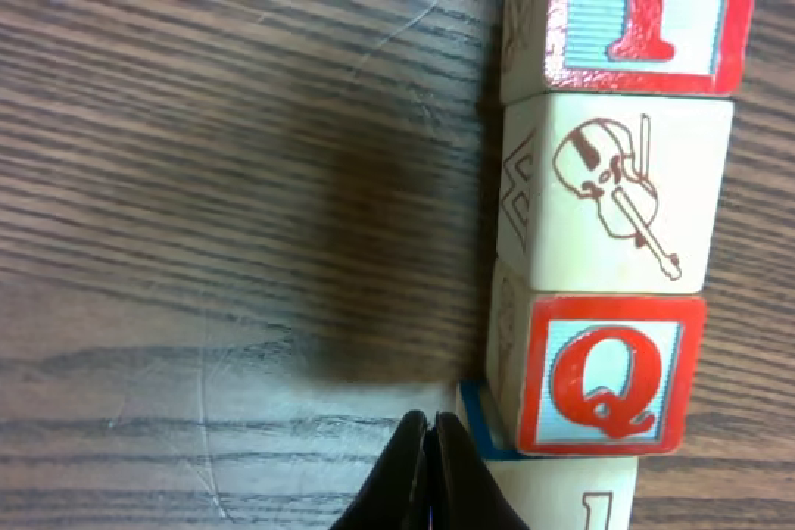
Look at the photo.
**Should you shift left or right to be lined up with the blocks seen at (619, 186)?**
right

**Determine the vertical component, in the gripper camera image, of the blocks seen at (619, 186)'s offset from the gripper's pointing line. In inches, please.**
2.0 up

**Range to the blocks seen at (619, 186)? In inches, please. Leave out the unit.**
2.9

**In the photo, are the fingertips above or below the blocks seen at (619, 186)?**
below

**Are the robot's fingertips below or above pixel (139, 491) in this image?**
above

